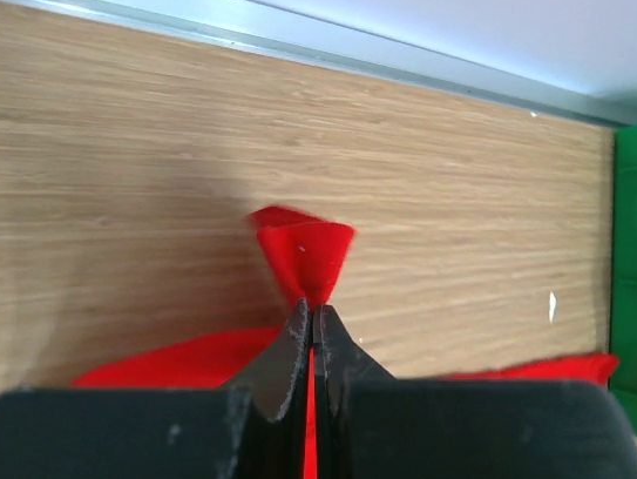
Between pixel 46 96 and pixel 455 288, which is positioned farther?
pixel 455 288

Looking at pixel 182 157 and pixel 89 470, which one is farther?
pixel 182 157

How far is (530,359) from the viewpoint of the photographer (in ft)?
1.435

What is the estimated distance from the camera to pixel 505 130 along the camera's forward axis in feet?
1.353

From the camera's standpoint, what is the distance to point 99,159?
238mm

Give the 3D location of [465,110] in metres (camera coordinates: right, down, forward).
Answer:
(0.122, -0.107, 0.383)

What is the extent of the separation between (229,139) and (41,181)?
101mm

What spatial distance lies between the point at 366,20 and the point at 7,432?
1.118 feet

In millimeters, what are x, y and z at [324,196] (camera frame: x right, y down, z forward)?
(4, -29, 311)

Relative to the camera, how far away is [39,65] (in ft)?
0.734

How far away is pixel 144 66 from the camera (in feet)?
0.818

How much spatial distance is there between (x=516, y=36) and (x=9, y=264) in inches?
14.54

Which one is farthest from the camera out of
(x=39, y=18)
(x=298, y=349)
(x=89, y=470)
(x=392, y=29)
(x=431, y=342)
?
(x=431, y=342)

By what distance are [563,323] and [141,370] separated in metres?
0.413

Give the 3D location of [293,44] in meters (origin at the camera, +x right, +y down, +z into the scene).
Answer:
(-0.016, -0.127, 0.302)

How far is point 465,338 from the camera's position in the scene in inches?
15.23

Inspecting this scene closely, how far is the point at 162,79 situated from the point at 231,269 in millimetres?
113

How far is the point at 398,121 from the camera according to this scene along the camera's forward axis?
345 millimetres

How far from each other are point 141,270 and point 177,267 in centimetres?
2.0

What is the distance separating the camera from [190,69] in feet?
0.861

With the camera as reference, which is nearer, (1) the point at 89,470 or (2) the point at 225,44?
(1) the point at 89,470

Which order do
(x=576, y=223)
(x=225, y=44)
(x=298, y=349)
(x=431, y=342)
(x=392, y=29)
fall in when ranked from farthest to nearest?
(x=576, y=223) > (x=431, y=342) > (x=392, y=29) > (x=225, y=44) > (x=298, y=349)

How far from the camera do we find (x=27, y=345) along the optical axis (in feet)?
0.725
